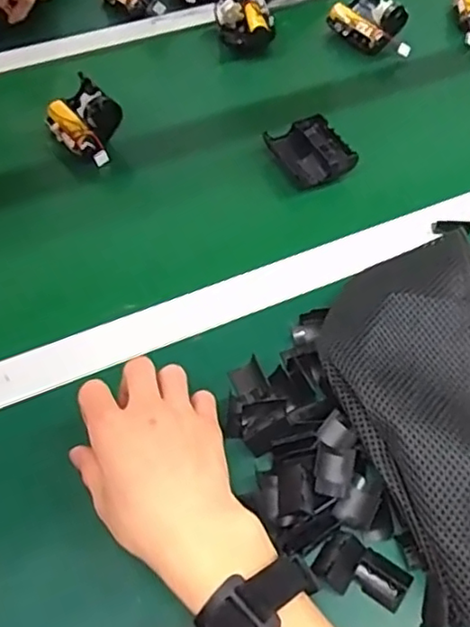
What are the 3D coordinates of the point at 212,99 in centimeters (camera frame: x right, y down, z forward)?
(-2.4, -23.8, 70.1)

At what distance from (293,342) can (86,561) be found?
0.680 feet

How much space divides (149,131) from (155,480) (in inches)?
16.80

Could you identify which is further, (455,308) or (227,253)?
(227,253)

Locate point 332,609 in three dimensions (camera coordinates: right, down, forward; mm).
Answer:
(59, 175, 378)

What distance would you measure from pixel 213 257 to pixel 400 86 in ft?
0.981

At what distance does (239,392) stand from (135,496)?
132mm

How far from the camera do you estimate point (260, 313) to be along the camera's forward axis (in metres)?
0.515

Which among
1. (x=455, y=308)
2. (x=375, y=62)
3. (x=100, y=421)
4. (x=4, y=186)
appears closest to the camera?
(x=100, y=421)

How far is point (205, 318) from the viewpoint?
514 mm

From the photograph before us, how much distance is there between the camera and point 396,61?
0.731 meters

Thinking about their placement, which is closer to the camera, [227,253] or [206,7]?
[227,253]

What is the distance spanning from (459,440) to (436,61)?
0.526 m

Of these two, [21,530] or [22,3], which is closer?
[21,530]

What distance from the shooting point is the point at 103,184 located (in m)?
0.647

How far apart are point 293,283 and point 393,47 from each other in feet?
1.259

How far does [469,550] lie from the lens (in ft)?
1.191

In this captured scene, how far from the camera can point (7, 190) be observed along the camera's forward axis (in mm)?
634

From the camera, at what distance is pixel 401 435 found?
0.395m

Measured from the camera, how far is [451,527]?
37.0cm

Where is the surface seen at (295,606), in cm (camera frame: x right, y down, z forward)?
(3.2, 15.0, 32.9)

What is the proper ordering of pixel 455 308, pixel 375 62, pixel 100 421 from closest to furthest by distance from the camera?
pixel 100 421
pixel 455 308
pixel 375 62

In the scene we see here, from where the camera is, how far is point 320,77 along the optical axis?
2.383 feet
